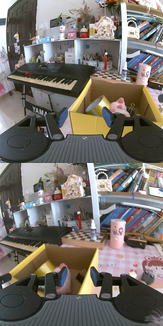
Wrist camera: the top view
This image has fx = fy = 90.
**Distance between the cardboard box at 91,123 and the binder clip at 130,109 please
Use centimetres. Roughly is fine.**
Looks like 23 cm.

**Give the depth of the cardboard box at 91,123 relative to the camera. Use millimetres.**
Somewhere near 198 mm.

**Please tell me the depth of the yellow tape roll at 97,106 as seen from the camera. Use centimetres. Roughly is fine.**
The depth is 28 cm.

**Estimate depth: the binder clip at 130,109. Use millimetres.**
Around 335 mm.

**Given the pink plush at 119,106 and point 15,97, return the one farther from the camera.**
The farther one is point 15,97.

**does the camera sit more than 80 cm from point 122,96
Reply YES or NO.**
NO

